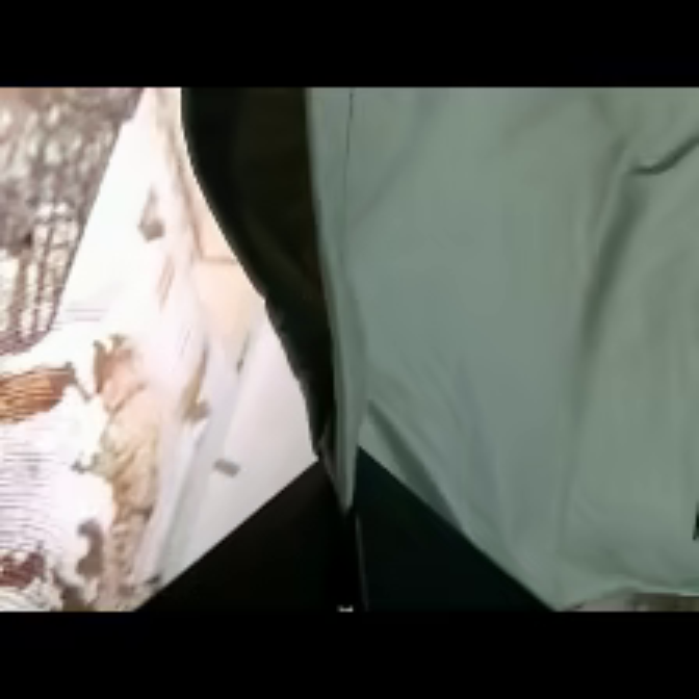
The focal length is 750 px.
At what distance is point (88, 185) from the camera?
197 mm

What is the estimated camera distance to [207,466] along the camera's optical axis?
23.5cm

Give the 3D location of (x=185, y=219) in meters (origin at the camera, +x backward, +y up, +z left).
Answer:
(-0.212, 0.040, 0.040)

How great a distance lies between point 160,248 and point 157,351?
3.0 centimetres

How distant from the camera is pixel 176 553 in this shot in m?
0.234

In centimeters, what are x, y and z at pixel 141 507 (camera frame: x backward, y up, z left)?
(-22.7, -4.4, 5.6)

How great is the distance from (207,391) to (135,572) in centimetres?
5.9

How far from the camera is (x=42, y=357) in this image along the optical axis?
20.3 cm

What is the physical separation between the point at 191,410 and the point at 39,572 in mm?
63

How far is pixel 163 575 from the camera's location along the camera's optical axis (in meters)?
0.233

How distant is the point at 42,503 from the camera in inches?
8.35

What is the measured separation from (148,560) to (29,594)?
0.034 m

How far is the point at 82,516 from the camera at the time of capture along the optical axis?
0.218 metres

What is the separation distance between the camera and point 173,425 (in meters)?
0.226

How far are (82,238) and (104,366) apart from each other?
0.036 metres

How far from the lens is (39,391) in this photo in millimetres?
204

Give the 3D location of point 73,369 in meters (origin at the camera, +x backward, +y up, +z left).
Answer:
(-0.207, -0.002, 0.070)
